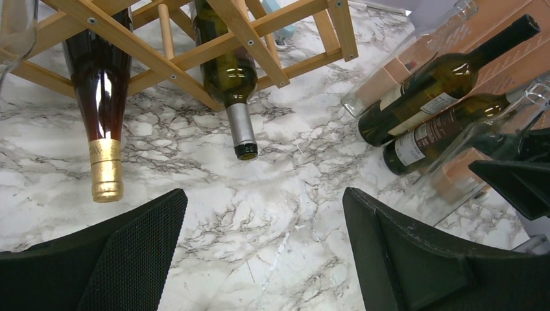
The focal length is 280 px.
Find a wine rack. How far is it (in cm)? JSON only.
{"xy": [81, 14], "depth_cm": 23.7}
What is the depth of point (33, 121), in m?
0.333
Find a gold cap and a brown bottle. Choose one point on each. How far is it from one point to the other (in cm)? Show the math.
Gold cap: at (107, 187), depth ≈ 28.0 cm
Brown bottle: at (98, 61), depth ≈ 29.9 cm
Difference in the image plane ≈ 13.5 cm
Depth difference = 29.9 - 28.0 = 1.9 cm
Distance = √(difference in the image plane² + depth difference²) = √(13.5² + 1.9²) = 13.6 cm
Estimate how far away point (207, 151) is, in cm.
41.3
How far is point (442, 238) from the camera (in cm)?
8.3
